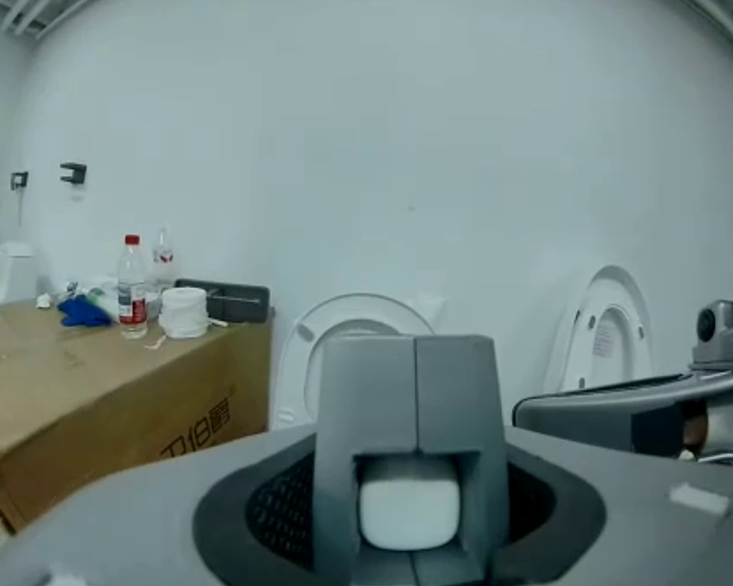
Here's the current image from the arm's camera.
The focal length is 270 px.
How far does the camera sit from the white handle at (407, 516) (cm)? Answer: 7.0 centimeters
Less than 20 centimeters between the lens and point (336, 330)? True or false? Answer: False
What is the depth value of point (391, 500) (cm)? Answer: 7.2 centimeters
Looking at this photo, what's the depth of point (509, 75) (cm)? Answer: 65.4 centimeters
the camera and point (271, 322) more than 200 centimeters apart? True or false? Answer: False
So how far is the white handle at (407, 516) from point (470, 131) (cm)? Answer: 89.9 centimeters
